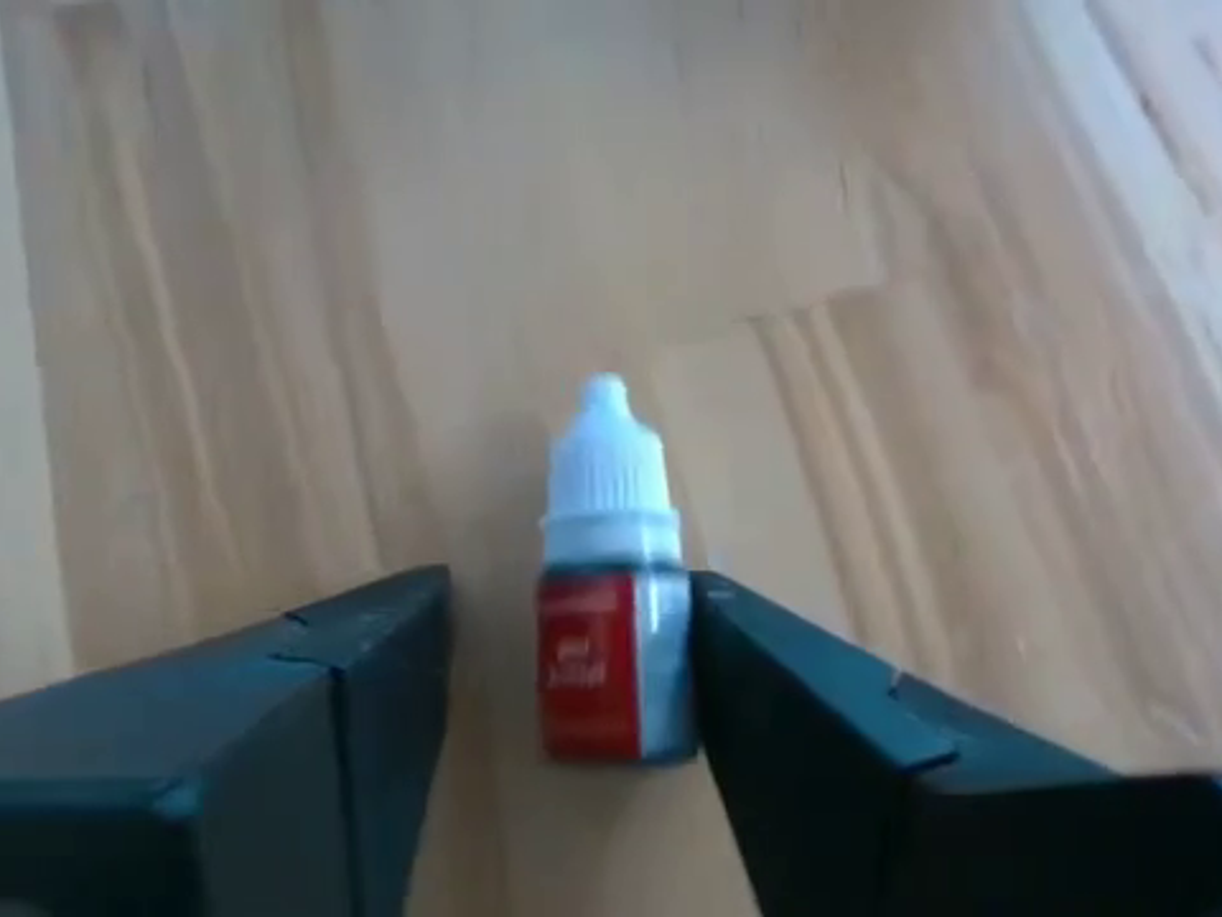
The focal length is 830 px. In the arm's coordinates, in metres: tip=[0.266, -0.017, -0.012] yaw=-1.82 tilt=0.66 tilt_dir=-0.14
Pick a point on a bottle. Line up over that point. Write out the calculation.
Bottle: pixel (617, 599)
Spot straight below the gripper: (577, 597)
Error right in the picture ≈ 0.005 m
Error up in the picture ≈ -0.003 m
Picture right, in the arm's axes = (cos(yaw), sin(yaw)) = (cos(-1.82), sin(-1.82)) = (-0.247, -0.969)
Picture up, in the arm's axes = (-sin(yaw), cos(yaw)) = (0.969, -0.247)
Move = error right × picture right + error up × picture up = 0.005 × (-0.247, -0.969) + (-0.003) × (0.969, -0.247) = (-0.004, -0.004) m
Goal = tip + move = (0.266, -0.017) + (-0.004, -0.004) = (0.262, -0.021) m
Distance to move = √((-0.004)² + (-0.004)²) = 0.006 m
Lined up before the move (within 0.02 m)? 0.006 < 0.02, so yes
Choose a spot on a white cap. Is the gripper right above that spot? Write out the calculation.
White cap: pixel (612, 520)
Spot straight below the gripper: (577, 597)
Error right in the picture ≈ 0.005 m
Error up in the picture ≈ 0.006 m
Picture right, in the arm's axes = (cos(yaw), sin(yaw)) = (cos(-1.82), sin(-1.82)) = (-0.247, -0.969)
Picture up, in the arm's axes = (-sin(yaw), cos(yaw)) = (0.969, -0.247)
Move = error right × picture right + error up × picture up = 0.005 × (-0.247, -0.969) + 0.006 × (0.969, -0.247) = (0.005, -0.006) m
Goal = tip + move = (0.266, -0.017) + (0.005, -0.006) = (0.271, -0.023) m
Distance to move = √(0.005² + (-0.006)²) = 0.008 m
Lined up (within 0.02 m)? 0.008 < 0.02, so yes
